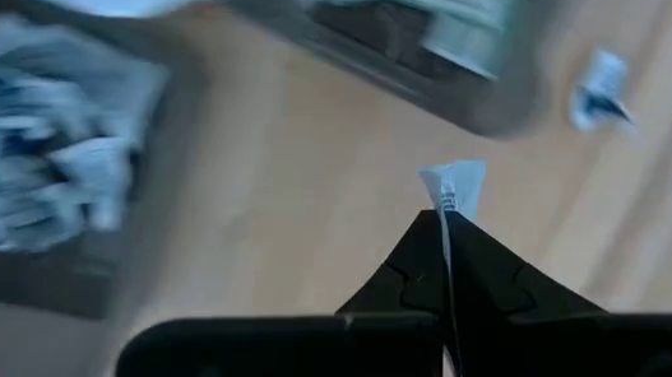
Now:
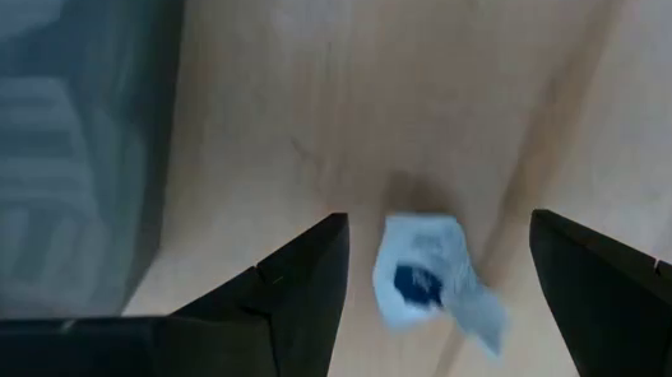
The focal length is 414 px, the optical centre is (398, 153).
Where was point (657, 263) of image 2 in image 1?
on the gripper
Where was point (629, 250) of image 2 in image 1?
on the gripper
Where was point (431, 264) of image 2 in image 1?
[607, 91]
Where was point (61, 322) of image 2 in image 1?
on the gripper
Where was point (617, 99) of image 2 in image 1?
out of view
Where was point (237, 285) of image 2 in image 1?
on the gripper
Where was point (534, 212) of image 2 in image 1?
on the gripper
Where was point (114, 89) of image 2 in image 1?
out of view
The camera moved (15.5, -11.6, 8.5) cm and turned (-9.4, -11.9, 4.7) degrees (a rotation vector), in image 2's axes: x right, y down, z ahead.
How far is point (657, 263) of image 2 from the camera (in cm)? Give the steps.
Same point in image 1: it moves with the camera, so can't triangulate
Estimated depth ≈ 7.3 cm
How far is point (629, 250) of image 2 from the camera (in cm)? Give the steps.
Same point in image 1: it moves with the camera, so can't triangulate
Estimated depth ≈ 7.8 cm
